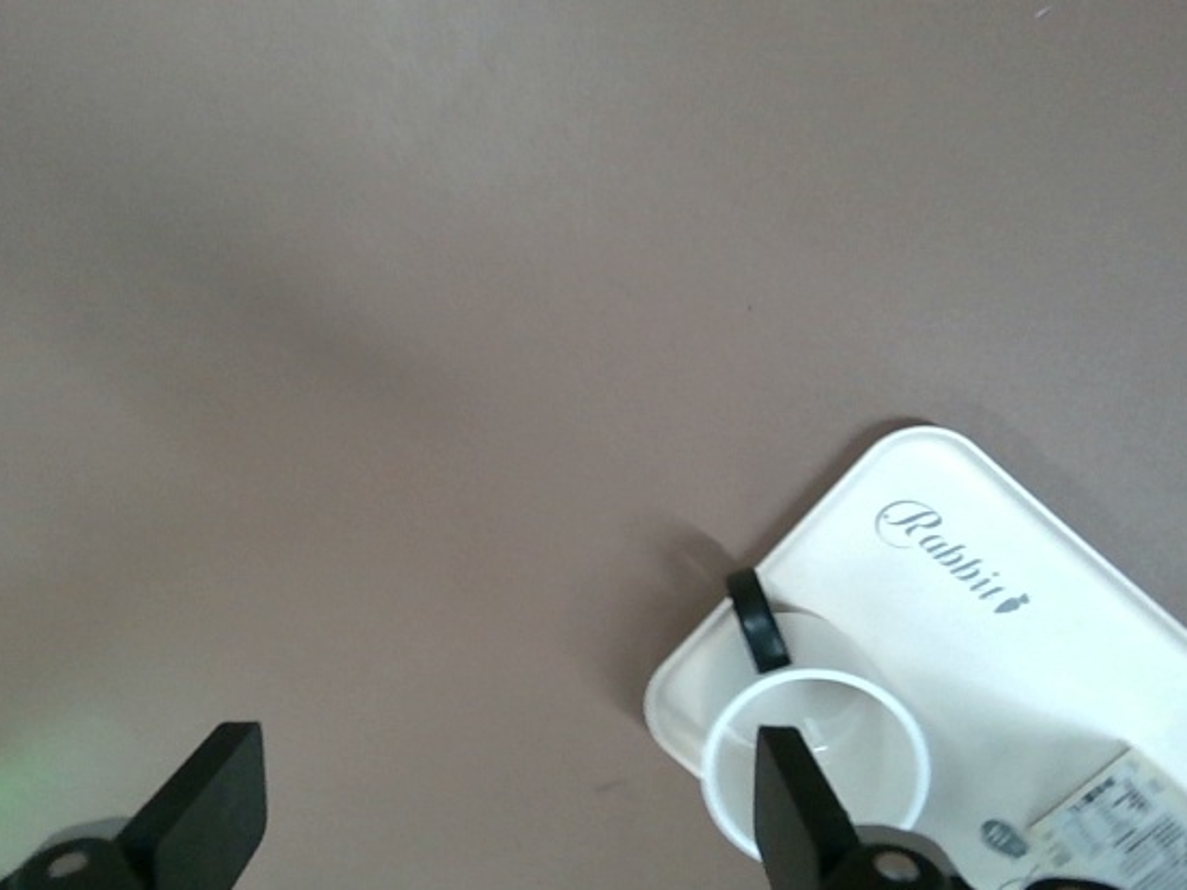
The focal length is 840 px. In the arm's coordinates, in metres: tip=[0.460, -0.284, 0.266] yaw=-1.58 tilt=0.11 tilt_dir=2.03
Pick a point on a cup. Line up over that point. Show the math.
Cup: pixel (824, 710)
Where the gripper would land: (593, 502)
Error right in the image ≈ 0.120 m
Error up in the image ≈ -0.110 m
Image right, in the arm's axes = (cos(yaw), sin(yaw)) = (cos(-1.58), sin(-1.58)) = (-0.009, -1.000)
Image up, in the arm's axes = (-sin(yaw), cos(yaw)) = (1.000, -0.009)
Move = error right * image right + error up * image up = 0.120 * (-0.009, -1.000) + (-0.110) * (1.000, -0.009) = (-0.111, -0.119) m
Target = tip + move = (0.460, -0.284) + (-0.111, -0.119) = (0.349, -0.403) m
Distance to move = sqrt((-0.111)^2 + (-0.119)^2) = 0.163 m
Lined up to begin with (within 0.02 m)? 0.163 >= 0.02, so no
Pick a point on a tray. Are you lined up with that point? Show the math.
Tray: pixel (1035, 663)
Where the gripper would land: (593, 502)
Error right in the image ≈ 0.225 m
Error up in the image ≈ -0.084 m
Image right, in the arm's axes = (cos(yaw), sin(yaw)) = (cos(-1.58), sin(-1.58)) = (-0.009, -1.000)
Image up, in the arm's axes = (-sin(yaw), cos(yaw)) = (1.000, -0.009)
Move = error right * image right + error up * image up = 0.225 * (-0.009, -1.000) + (-0.084) * (1.000, -0.009) = (-0.086, -0.224) m
Target = tip + move = (0.460, -0.284) + (-0.086, -0.224) = (0.374, -0.508) m
Distance to move = sqrt((-0.086)^2 + (-0.224)^2) = 0.240 m
Lined up (within 0.02 m)? 0.240 >= 0.02, so no
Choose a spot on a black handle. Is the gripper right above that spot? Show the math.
Black handle: pixel (762, 635)
Where the gripper would land: (593, 502)
Error right in the image ≈ 0.077 m
Error up in the image ≈ -0.045 m
Image right, in the arm's axes = (cos(yaw), sin(yaw)) = (cos(-1.58), sin(-1.58)) = (-0.009, -1.000)
Image up, in the arm's axes = (-sin(yaw), cos(yaw)) = (1.000, -0.009)
Move = error right * image right + error up * image up = 0.077 * (-0.009, -1.000) + (-0.045) * (1.000, -0.009) = (-0.046, -0.077) m
Target = tip + move = (0.460, -0.284) + (-0.046, -0.077) = (0.414, -0.361) m
Distance to move = sqrt((-0.046)^2 + (-0.077)^2) = 0.090 m
Lined up (within 0.02 m)? 0.090 >= 0.02, so no
